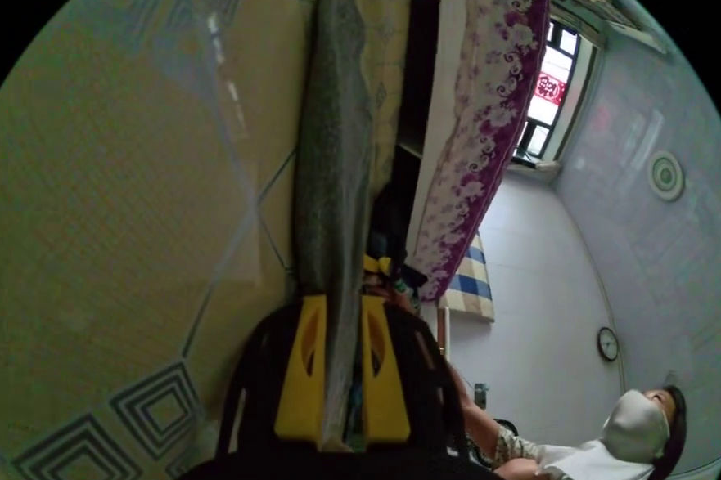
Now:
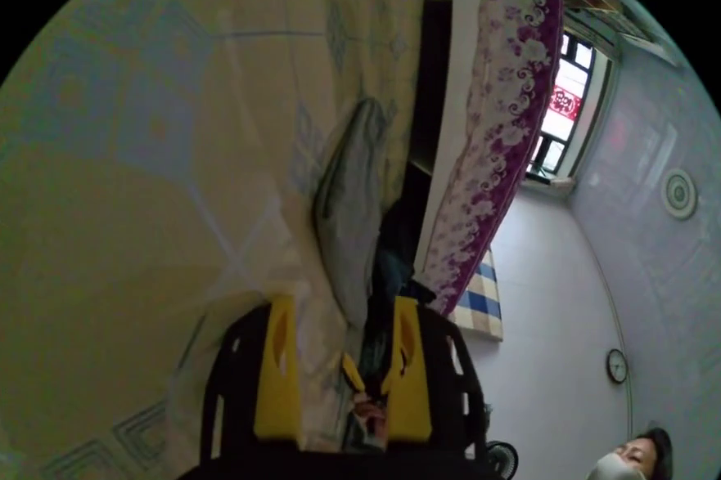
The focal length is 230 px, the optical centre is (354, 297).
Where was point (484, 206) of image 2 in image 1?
[473, 187]
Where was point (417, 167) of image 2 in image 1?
[406, 150]
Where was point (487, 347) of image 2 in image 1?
[479, 328]
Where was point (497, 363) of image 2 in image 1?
[490, 343]
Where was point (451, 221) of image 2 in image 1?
[441, 203]
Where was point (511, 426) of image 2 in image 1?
[508, 404]
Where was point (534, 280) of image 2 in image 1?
[523, 261]
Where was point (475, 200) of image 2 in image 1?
[465, 182]
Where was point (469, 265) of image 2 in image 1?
[459, 247]
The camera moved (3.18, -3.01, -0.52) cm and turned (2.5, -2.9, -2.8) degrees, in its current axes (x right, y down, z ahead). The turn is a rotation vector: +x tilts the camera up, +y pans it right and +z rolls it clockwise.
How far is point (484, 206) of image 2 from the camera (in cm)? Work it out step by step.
Match in image 1: (473, 187)
Lens distortion: too large to triangulate
Depth ≈ 109.0 cm
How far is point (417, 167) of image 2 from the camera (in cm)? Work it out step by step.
Match in image 1: (406, 150)
Lens distortion: too large to triangulate
Depth ≈ 111.4 cm
